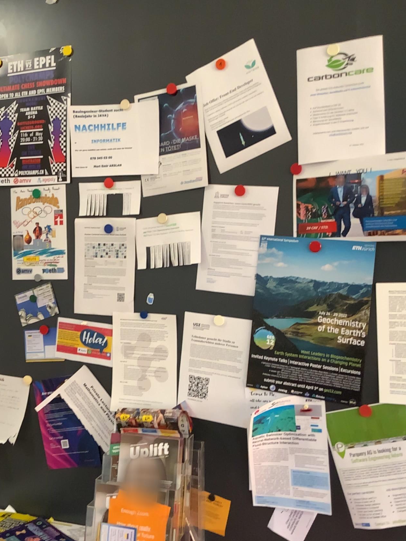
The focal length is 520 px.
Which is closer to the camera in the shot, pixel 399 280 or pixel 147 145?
pixel 399 280

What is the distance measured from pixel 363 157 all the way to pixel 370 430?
2.24 ft

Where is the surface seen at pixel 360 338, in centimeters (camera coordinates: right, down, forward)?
(40, 17, 130)

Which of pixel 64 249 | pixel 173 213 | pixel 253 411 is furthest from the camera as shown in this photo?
pixel 64 249

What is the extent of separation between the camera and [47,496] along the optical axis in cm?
164

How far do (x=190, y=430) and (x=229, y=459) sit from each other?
0.13 m

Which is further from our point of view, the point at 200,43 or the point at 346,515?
the point at 200,43

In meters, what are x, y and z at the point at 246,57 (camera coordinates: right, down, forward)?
(0.12, -0.57, 1.39)

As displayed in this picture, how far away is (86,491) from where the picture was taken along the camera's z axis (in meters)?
1.59

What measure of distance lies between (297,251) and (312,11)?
0.62 metres

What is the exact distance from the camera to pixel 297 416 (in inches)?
53.2

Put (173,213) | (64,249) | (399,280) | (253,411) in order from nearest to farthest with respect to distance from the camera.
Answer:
(399,280) → (253,411) → (173,213) → (64,249)

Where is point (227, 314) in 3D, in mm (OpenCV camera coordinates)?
(67, 122, 1430)

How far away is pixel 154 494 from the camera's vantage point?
134cm

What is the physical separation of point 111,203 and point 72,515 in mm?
981

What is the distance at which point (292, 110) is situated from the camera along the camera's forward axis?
53.5 inches

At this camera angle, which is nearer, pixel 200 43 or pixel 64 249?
pixel 200 43

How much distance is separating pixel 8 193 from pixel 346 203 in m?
1.07

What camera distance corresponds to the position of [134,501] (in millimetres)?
1322

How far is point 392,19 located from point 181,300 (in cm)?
89

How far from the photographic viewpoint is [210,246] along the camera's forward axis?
1.43m

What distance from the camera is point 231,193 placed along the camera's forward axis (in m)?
1.41

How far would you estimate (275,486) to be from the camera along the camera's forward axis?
4.53 ft
